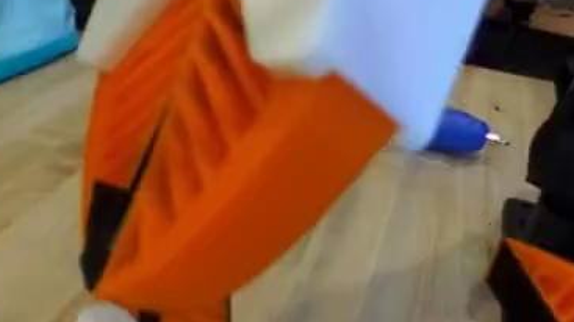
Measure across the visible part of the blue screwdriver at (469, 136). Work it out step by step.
True size ≈ 4.2 cm
Edges: (460, 157), (478, 119)
Size in the image = √((478 - 460)² + (157 - 119)²) = 42 px
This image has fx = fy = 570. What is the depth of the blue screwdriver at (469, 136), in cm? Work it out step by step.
Depth = focal length · true size / size in the image = 570 · 4.2 / 42 = 57.0 cm
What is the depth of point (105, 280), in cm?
12.7
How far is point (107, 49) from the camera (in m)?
0.157
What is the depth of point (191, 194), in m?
0.115
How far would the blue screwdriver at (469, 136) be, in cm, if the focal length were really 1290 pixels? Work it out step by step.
Depth = focal length · true size / size in the image = 1290 · 4.2 / 42 = 129.0 cm
